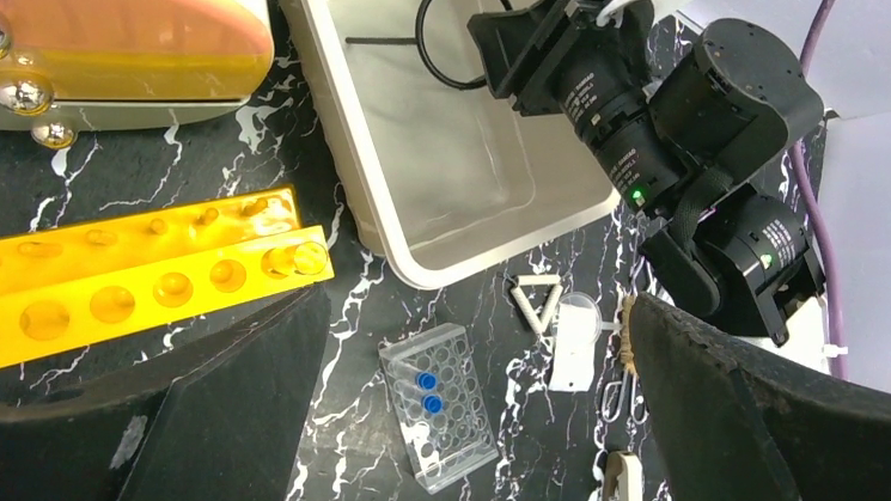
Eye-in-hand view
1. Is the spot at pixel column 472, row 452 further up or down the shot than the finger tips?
The spot at pixel column 472, row 452 is further down in the shot.
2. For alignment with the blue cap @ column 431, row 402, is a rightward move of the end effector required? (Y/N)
N
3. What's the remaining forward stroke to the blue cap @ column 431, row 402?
That'd be 7.6 cm.
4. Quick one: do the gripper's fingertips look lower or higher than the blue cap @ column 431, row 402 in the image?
In the image, the gripper's fingertips appear higher than the blue cap @ column 431, row 402.
